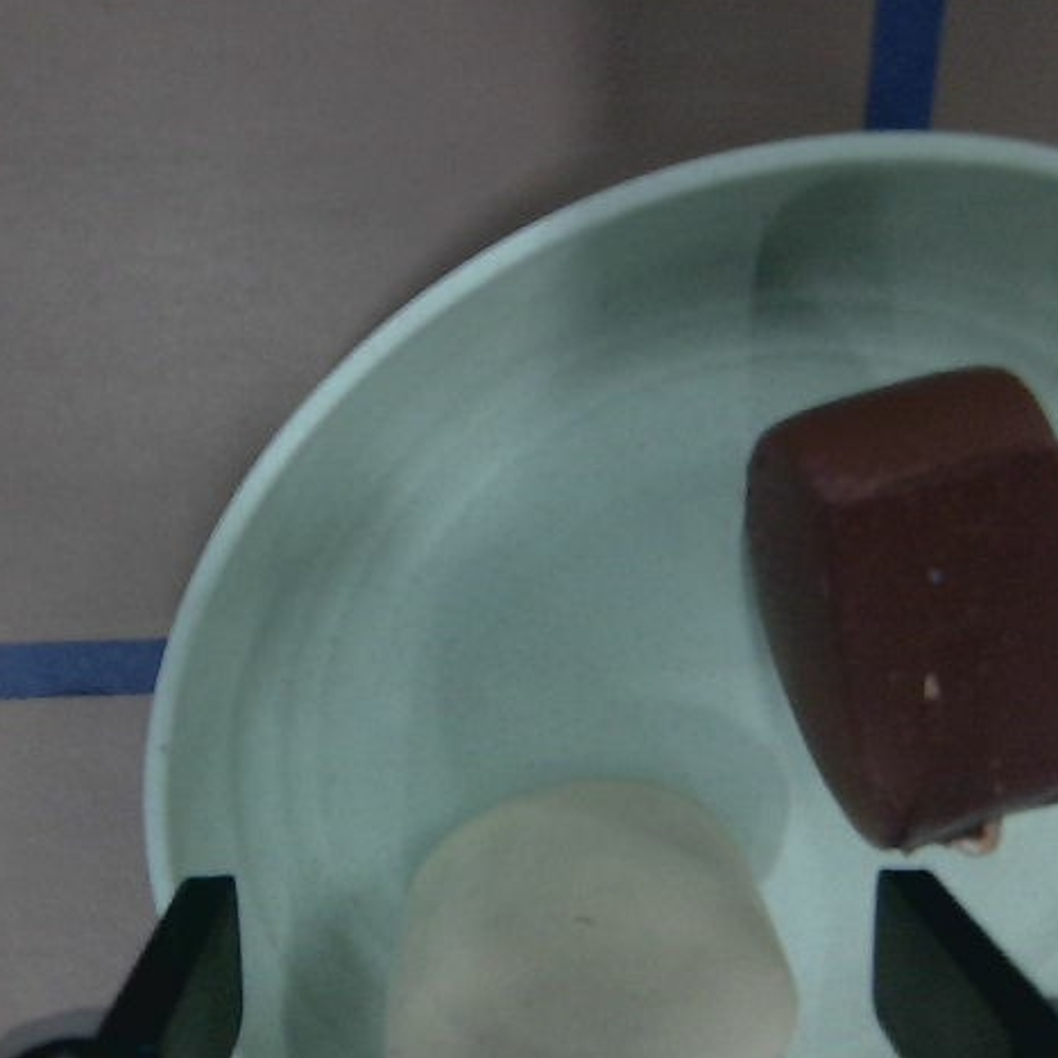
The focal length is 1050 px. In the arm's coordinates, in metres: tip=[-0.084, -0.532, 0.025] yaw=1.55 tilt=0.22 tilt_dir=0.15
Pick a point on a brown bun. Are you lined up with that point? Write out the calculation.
Brown bun: pixel (927, 596)
Spot straight below the gripper: (549, 898)
Offset right in the image ≈ 0.043 m
Offset up in the image ≈ 0.057 m
Image right, in the arm's axes = (cos(yaw), sin(yaw)) = (cos(1.55), sin(1.55)) = (0.021, 1.000)
Image up, in the arm's axes = (-sin(yaw), cos(yaw)) = (-1.000, 0.021)
Move = offset right × image right + offset up × image up = 0.043 × (0.021, 1.000) + 0.057 × (-1.000, 0.021) = (-0.056, 0.044) m
Goal = tip + move = (-0.084, -0.532) + (-0.056, 0.044) = (-0.140, -0.488) m
Distance to move = √((-0.056)² + 0.044²) = 0.071 m
Lined up (within 0.02 m)? 0.071 ≥ 0.02, so no
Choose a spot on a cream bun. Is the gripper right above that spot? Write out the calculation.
Cream bun: pixel (587, 927)
Spot straight below the gripper: (549, 898)
Offset right in the image ≈ 0.004 m
Offset up in the image ≈ 0.006 m, after correcting for the viewing angle (in raw pixels, the point is below the landing spot)
Image right, in the arm's axes = (cos(yaw), sin(yaw)) = (cos(1.55), sin(1.55)) = (0.021, 1.000)
Image up, in the arm's axes = (-sin(yaw), cos(yaw)) = (-1.000, 0.021)
Move = offset right × image right + offset up × image up = 0.004 × (0.021, 1.000) + 0.006 × (-1.000, 0.021) = (-0.006, 0.004) m
Goal = tip + move = (-0.084, -0.532) + (-0.006, 0.004) = (-0.090, -0.528) m
Distance to move = √((-0.006)² + 0.004²) = 0.007 m
Lined up (within 0.02 m)? 0.007 < 0.02, so yes
